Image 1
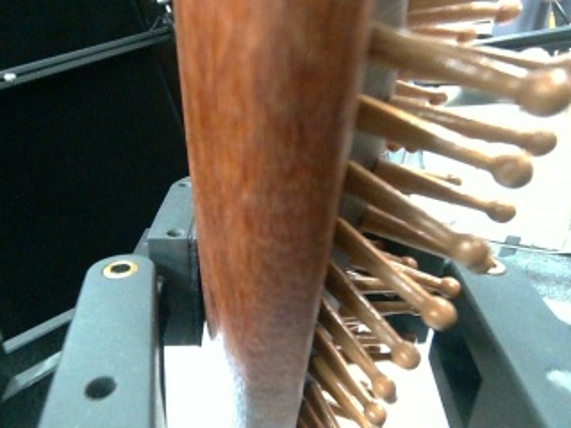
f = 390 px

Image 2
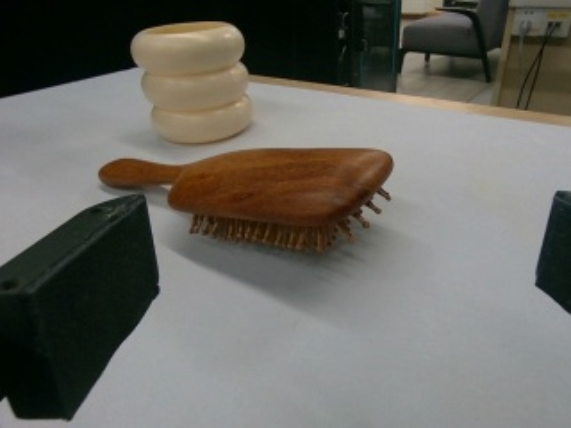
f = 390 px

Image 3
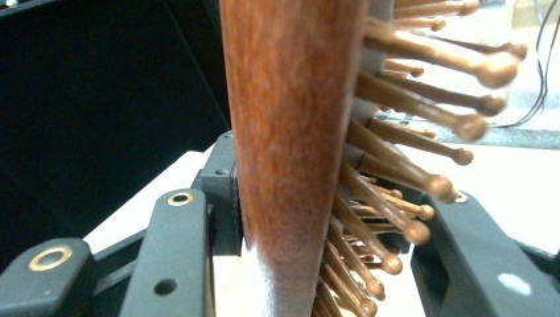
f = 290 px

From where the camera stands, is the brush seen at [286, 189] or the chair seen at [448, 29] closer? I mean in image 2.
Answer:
the brush
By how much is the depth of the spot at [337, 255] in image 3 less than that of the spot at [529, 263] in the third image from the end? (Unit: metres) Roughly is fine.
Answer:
1.4 meters
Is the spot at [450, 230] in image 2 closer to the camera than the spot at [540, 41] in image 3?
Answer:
yes
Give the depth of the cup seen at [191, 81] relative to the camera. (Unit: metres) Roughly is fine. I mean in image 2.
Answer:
about 0.4 meters
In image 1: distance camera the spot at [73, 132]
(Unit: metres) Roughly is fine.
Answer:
about 1.1 meters
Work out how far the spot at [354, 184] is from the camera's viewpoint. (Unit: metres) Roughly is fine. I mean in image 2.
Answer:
about 0.2 meters
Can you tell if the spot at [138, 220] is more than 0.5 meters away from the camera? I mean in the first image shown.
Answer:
yes
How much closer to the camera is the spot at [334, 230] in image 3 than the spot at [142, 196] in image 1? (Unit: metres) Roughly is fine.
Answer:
1.2 meters
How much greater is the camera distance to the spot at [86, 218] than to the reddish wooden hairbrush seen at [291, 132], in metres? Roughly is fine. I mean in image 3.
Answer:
about 1.0 meters
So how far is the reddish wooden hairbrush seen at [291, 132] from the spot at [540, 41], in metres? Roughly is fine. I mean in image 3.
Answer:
about 1.4 meters
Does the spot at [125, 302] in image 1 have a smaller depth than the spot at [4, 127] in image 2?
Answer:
yes
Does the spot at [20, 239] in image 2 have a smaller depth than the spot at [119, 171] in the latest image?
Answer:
yes
